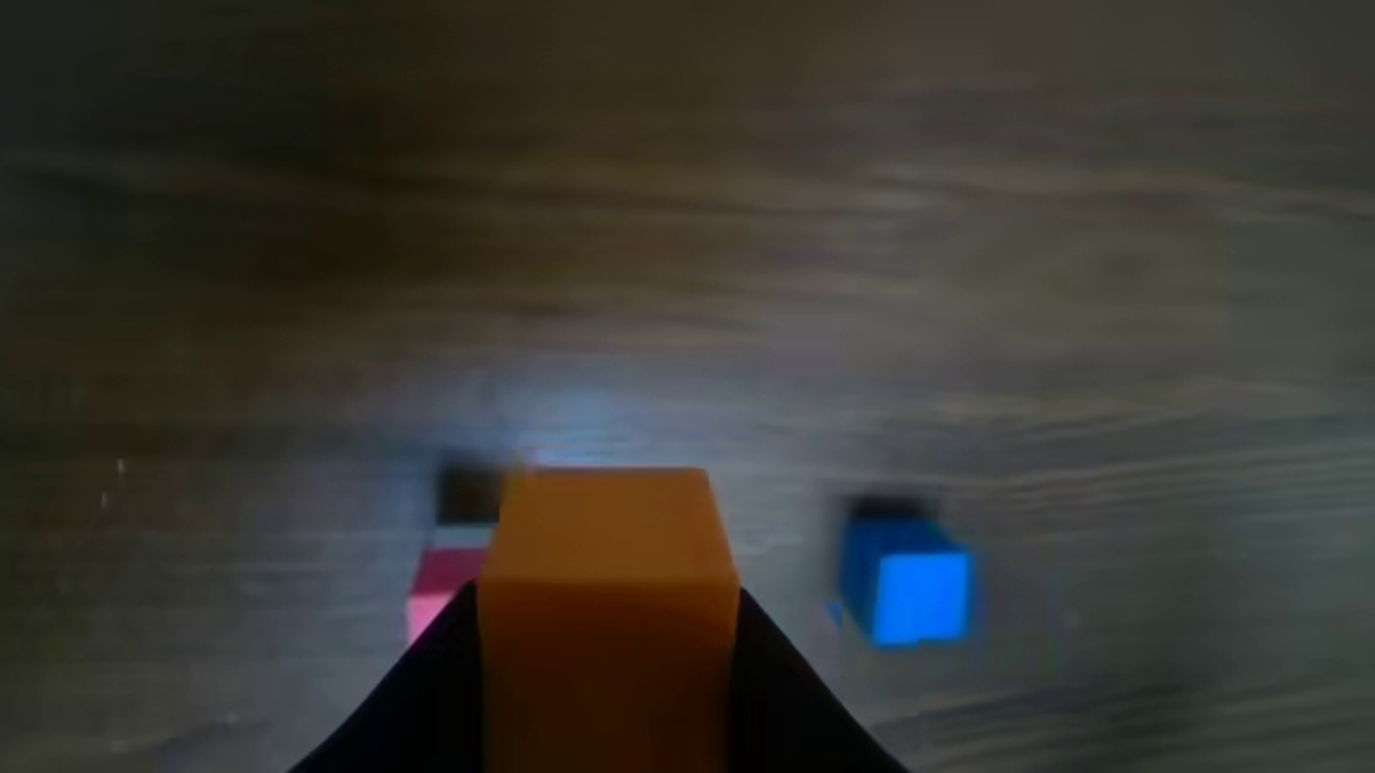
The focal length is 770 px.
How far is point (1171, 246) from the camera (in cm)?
23.0
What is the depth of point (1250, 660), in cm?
25.4
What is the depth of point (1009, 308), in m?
0.23
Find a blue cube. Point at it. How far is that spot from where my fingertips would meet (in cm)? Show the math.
Where the fingertips would meet: at (599, 632), depth ≈ 9.6 cm
Blue cube: at (907, 572), depth ≈ 20.8 cm
Forward = object depth − fingertip depth = 20.8 − 9.6 = 11.2 cm
Right of the fingertips ≈ 8.4 cm
Down from the fingertips ≈ 2.5 cm
Straight-line distance = √(forward² + right² + down²) = √(11.2² + 8.4² + 2.5²) = 14.2 cm
